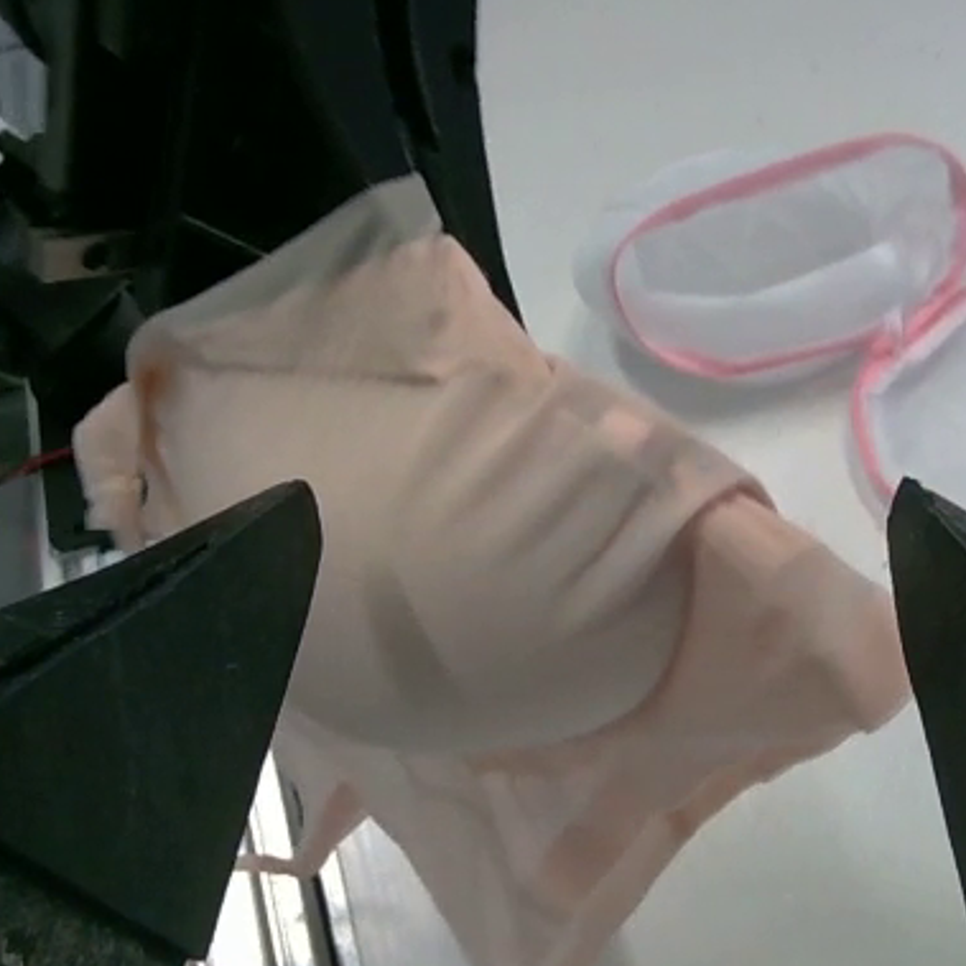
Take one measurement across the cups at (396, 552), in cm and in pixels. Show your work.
Real size ≈ 15.4 cm
Opposite edges: (139, 332), (706, 817)
Size in pixels = √((706 − 139)² + (817 − 332)²) = 746 px
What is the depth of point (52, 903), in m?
0.083
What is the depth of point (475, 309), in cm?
17.6
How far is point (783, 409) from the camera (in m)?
0.543
